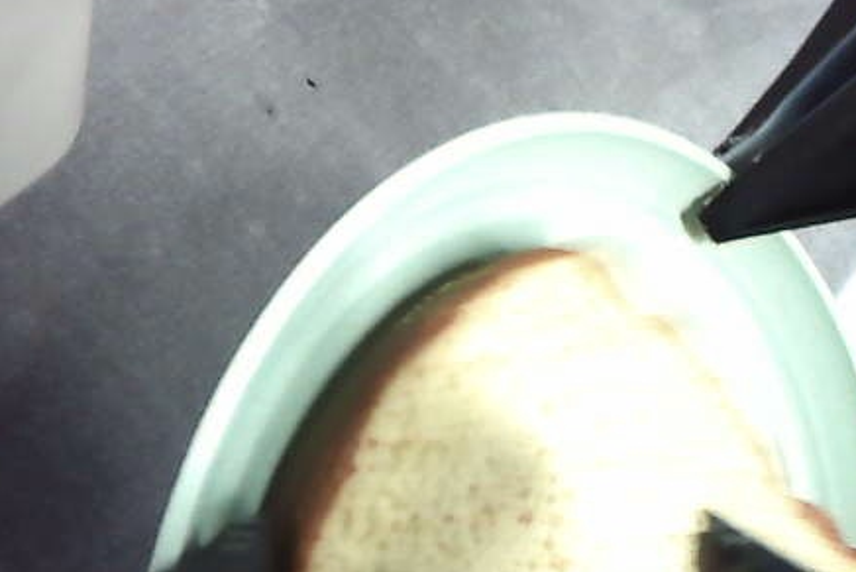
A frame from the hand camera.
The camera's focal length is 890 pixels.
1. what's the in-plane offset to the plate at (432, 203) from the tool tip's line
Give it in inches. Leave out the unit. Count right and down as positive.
[-0.3, -1.8]
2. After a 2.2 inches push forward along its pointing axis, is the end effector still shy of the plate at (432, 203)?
no
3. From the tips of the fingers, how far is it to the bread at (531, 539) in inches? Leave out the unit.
0.4
